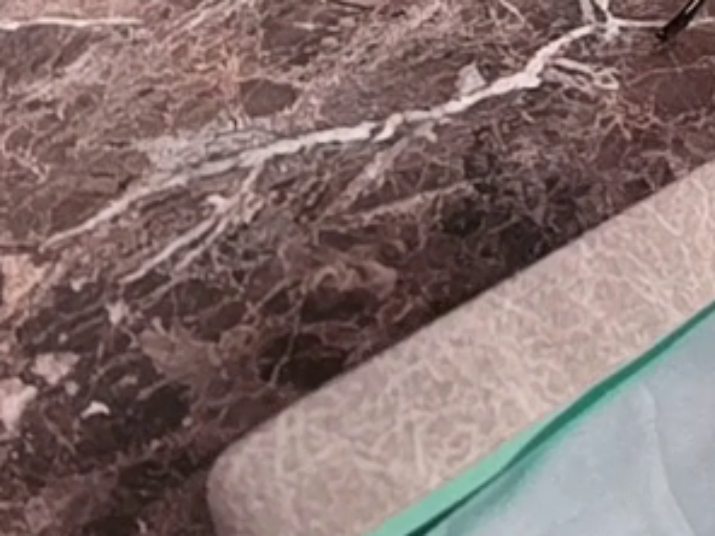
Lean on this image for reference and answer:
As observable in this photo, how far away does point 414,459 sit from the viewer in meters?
0.088

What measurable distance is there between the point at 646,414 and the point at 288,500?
0.103 meters

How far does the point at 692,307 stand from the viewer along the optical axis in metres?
0.101

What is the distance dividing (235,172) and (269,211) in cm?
1.6

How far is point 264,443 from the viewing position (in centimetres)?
8.7

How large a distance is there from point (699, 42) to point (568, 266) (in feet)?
0.643

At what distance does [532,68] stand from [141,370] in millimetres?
145

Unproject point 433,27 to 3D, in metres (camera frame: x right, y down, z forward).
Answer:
(0.024, -0.076, 0.253)

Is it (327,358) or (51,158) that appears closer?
(327,358)

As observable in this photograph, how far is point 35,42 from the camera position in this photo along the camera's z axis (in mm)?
246

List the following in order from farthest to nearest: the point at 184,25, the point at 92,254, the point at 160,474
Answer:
the point at 184,25
the point at 92,254
the point at 160,474

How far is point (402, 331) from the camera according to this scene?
0.631 feet

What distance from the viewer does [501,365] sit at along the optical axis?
0.094 meters

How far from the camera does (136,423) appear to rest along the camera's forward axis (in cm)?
17.7

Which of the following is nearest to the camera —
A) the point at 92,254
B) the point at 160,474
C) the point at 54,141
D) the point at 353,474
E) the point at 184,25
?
the point at 353,474

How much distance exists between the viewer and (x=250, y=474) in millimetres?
86

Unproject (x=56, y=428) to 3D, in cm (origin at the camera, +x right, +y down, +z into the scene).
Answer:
(-6.8, 3.5, 17.5)

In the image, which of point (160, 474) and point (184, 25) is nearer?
point (160, 474)

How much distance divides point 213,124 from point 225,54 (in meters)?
0.030

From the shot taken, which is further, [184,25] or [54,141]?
[184,25]

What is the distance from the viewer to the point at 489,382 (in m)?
0.093

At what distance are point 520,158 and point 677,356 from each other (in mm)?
81

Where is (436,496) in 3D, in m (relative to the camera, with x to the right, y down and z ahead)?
(0.009, 0.025, 0.088)
